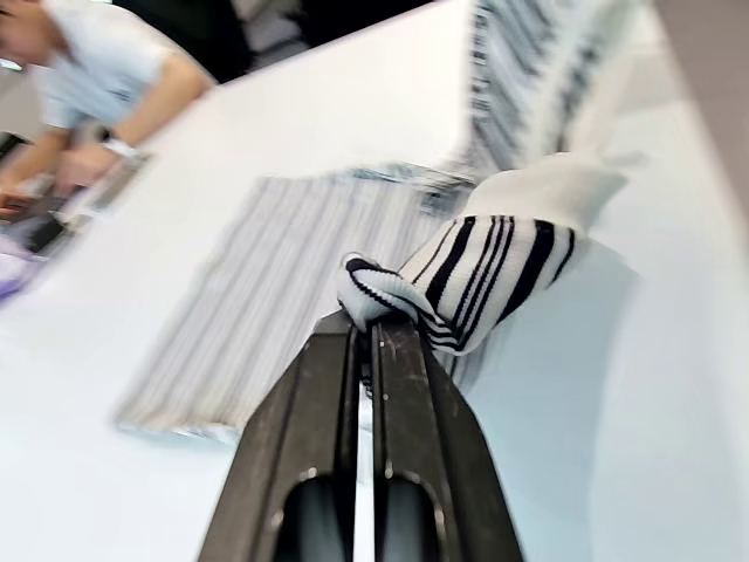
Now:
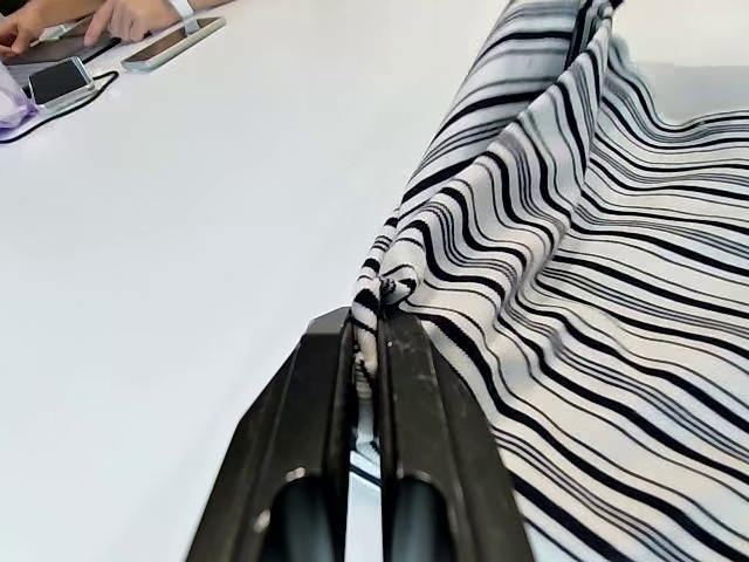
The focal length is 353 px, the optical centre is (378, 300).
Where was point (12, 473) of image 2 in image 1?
[54, 482]
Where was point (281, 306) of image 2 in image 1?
[198, 343]
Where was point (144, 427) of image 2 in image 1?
[126, 433]
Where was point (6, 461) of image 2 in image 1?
[50, 478]
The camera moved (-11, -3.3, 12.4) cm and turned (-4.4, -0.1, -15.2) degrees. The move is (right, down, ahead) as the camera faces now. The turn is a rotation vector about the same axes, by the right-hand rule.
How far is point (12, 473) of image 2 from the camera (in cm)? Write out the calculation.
Match in image 1: (54, 482)
Lens distortion: too large to triangulate
Depth ≈ 17.0 cm
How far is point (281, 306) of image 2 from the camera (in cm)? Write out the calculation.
Match in image 1: (198, 343)
Lens distortion: small
With the camera's turn undone = (198, 343) rotated by (4.4, 0.1, 15.2) degrees = (198, 268)
Parallax in x = 198 - 281 = -83 px
Pixels from centre = 198 - 378 = -180 px
Depth = (focal length × move right - pixels from centre × move ahead) / parallax = (353 × (-11) - (-180) × 12.4) / (-83) = (-3883 - (-2232)) / (-83) = -1651 / (-83) = 19.9 cm
